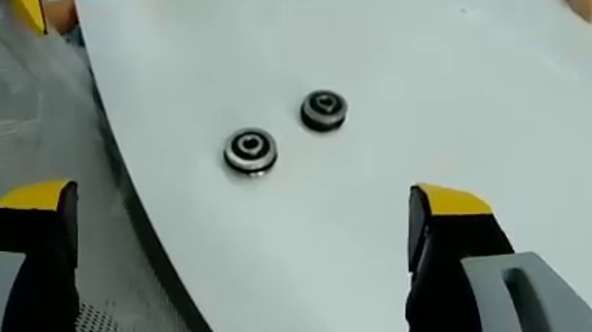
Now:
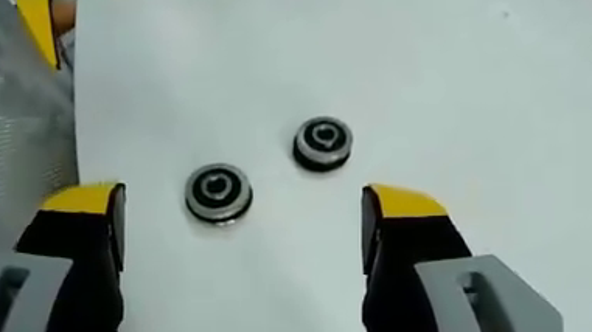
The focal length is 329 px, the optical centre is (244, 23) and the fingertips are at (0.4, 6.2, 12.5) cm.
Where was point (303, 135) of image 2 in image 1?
[309, 103]
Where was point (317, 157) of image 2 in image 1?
[321, 119]
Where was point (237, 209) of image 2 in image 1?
[267, 162]
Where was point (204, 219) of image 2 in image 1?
[240, 170]
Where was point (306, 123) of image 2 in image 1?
[310, 94]
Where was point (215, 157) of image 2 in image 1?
[243, 123]
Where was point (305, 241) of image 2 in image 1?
[321, 183]
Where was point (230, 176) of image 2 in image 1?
[261, 136]
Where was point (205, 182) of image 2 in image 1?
[242, 141]
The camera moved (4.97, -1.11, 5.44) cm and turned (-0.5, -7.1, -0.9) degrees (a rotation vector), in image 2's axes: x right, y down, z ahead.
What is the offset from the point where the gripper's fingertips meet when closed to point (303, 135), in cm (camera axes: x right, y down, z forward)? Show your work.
Match in image 1: (309, 103)
Lens distortion: small
With the camera's turn undone = (309, 103) rotated by (0.5, 7.1, 0.9) degrees = (351, 104)
Shift in x = 351 - 303 = 48 px
Pixels from centre = 351 - 244 = 107 px
Depth = (focal length * move right - pixels from centre * move ahead) / shift = (329 * 4.97 - 107 * 5.44) / 48 = (1635.13 - 582.08) / 48 = 1053.05 / 48 = 21.9 cm
Right of the camera ≈ 4.2 cm
Down from the camera ≈ 7.8 cm
From the fingertips = (right, down, depth) - fingertips = (4.2, 7.8, 21.9) - (0.4, 6.2, 12.5) = (3.8, 1.6, 9.4) cm
If I closed now, would that point be between the fingertips? no
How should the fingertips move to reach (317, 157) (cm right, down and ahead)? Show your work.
Match in image 1: (321, 119)
Lens distortion: significant, but it mostly cancels in the depth
With the camera's turn undone = (321, 119) rotated by (0.5, 7.1, 0.9) degrees = (364, 121)
Shift in x = 364 - 317 = 47 px
Pixels from centre = 364 - 244 = 120 px
Depth = (focal length * move right - pixels from centre * move ahead) / shift = (329 * 4.97 - 120 * 5.44) / 47 = (1635.13 - 652.8) / 47 = 982.33 / 47 = 20.9 cm
Right of the camera ≈ 5.1 cm
Down from the camera ≈ 9.2 cm
From the fingertips = (right, down, depth) - fingertips = (5.1, 9.2, 20.9) - (0.4, 6.2, 12.5) = (4.7, 3.0, 8.4) cm
If I closed now, would that point be between the fingertips? no
